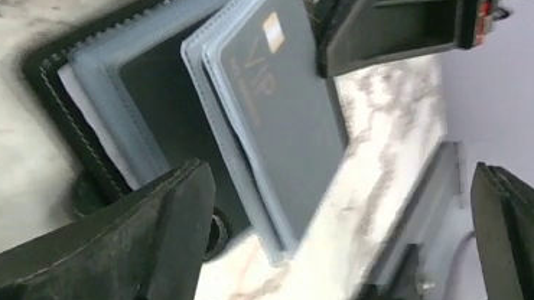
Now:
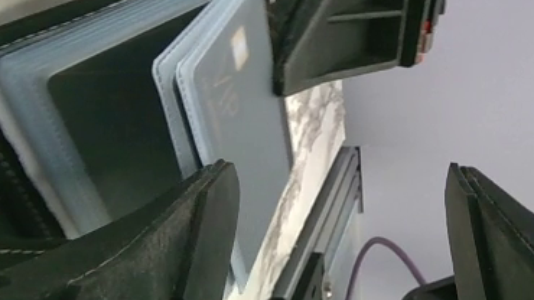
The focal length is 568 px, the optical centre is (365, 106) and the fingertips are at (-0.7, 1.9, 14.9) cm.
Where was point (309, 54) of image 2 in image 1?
[353, 37]
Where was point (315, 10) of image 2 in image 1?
out of view
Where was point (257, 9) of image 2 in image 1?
out of view
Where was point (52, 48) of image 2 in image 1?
[118, 42]
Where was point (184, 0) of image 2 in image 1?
out of view
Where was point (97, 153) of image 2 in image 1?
[166, 132]
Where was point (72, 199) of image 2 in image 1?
[149, 172]
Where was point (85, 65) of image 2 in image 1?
[149, 54]
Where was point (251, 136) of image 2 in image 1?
[295, 115]
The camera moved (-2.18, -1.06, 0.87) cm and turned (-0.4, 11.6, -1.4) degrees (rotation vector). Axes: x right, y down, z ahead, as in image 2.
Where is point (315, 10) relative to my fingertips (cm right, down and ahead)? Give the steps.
Match in image 1: out of view, so can't triangulate
Estimated depth ≈ 20.1 cm
Right of the camera = (x - centre x) * depth / focal length = (315 - 365) * 20.1 / 568 = -1.8 cm
Down from the camera = (y - centre y) * depth / focal length = (10 - 106) * 20.1 / 568 = -3.4 cm
Offset = (right, down, depth) - fingertips = (-1.8, -3.4, 20.1) - (-0.7, 1.9, 14.9) = (-1.1, -5.3, 5.2) cm
Between the fingers? no
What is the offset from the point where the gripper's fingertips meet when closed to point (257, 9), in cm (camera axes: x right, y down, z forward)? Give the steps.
Match in image 1: out of view, so can't triangulate
Estimated depth ≈ 17.2 cm
Right of the camera = (x - centre x) * depth / focal length = (257 - 365) * 17.2 / 568 = -3.3 cm
Down from the camera = (y - centre y) * depth / focal length = (9 - 106) * 17.2 / 568 = -2.9 cm
Offset = (right, down, depth) - fingertips = (-3.3, -2.9, 17.2) - (-0.7, 1.9, 14.9) = (-2.6, -4.8, 2.3) cm
Between the fingers? no
